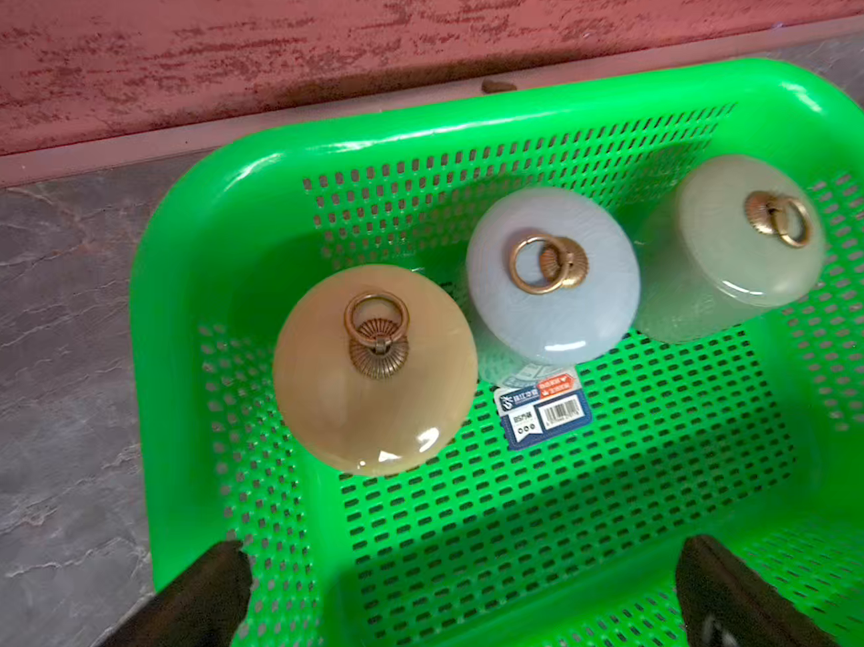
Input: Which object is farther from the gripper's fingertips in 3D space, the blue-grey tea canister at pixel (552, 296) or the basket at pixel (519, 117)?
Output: basket
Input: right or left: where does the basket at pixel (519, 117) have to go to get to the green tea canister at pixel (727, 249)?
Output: right
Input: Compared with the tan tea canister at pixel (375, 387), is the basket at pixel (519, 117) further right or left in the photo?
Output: right
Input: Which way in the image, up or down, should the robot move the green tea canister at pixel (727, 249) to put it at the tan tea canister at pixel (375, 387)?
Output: down
